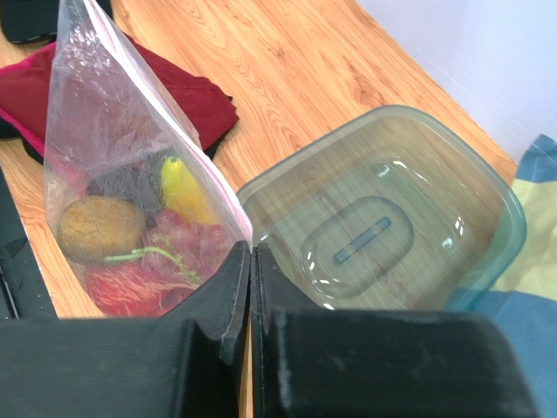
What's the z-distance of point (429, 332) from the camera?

Depth: 34mm.

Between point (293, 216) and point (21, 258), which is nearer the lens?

Point (21, 258) is closer.

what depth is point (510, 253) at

It's about 460mm away.

